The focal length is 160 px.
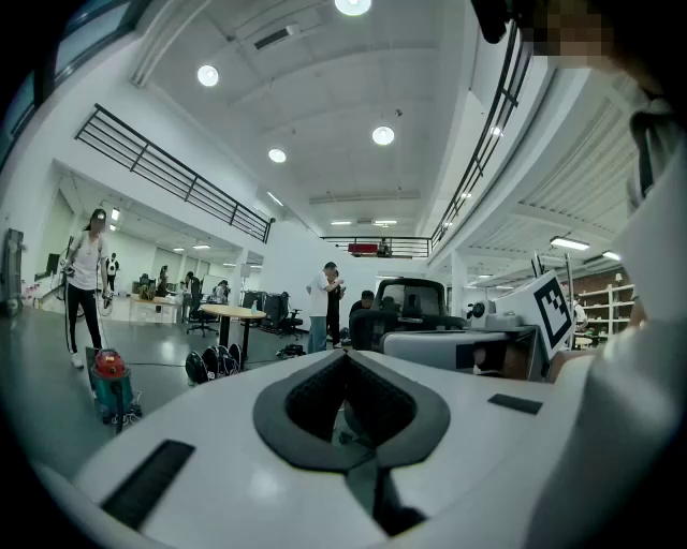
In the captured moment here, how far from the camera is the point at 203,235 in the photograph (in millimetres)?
3651

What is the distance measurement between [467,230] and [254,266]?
6329mm

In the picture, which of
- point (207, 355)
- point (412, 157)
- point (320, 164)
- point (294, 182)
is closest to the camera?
point (207, 355)

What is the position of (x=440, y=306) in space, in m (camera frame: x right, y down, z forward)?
(0.411, 0.146, 0.629)

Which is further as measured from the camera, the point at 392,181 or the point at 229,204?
the point at 392,181

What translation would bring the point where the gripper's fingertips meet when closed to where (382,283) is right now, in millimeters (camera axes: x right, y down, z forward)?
(169, 0, 629)

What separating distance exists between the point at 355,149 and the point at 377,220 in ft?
12.39

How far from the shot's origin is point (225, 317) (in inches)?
78.38

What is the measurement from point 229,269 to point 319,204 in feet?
16.13

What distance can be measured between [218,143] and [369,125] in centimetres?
422.2

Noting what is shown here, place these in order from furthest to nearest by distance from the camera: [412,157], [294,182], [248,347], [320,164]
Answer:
1. [294,182]
2. [320,164]
3. [412,157]
4. [248,347]

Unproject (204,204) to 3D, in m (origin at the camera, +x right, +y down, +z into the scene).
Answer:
(-3.643, -1.772, 3.293)

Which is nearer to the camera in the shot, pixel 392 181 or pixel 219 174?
pixel 219 174

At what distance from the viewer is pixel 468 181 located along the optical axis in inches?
102.92

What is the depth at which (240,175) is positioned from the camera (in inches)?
169.70

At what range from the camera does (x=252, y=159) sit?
4293 mm

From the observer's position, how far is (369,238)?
20.867 ft

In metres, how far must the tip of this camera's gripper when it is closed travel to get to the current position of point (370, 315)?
0.59

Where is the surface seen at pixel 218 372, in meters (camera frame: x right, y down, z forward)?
(-1.264, 1.015, 1.239)

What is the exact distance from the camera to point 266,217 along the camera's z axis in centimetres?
572.1

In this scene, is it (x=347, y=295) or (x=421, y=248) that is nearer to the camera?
(x=347, y=295)

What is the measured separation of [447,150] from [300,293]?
18.045 feet

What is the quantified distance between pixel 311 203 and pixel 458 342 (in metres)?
7.92

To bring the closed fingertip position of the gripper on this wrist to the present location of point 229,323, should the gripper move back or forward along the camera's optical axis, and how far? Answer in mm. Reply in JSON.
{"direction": "forward", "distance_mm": 1900}

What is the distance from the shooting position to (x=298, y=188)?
20.451 ft

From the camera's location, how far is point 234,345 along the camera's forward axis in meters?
1.64

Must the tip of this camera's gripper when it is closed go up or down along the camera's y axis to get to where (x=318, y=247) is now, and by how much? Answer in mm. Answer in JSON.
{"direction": "up", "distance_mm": 804}
